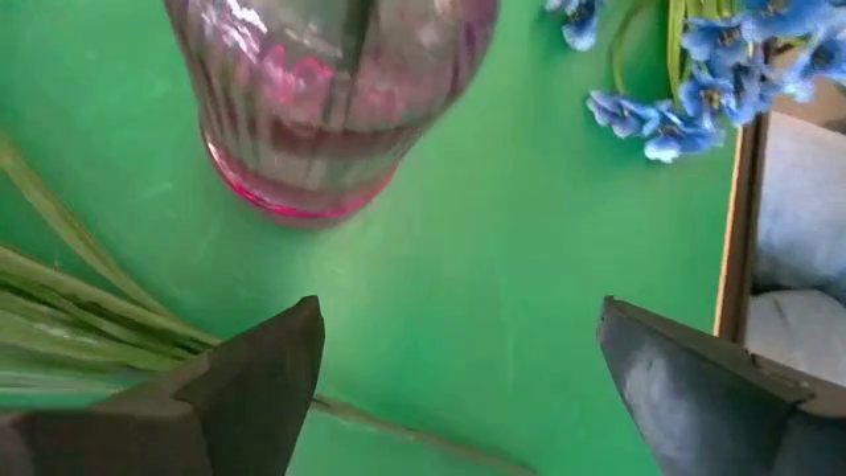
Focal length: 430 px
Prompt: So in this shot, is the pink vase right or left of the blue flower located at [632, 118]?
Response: left

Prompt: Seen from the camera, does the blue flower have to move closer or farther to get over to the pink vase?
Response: closer

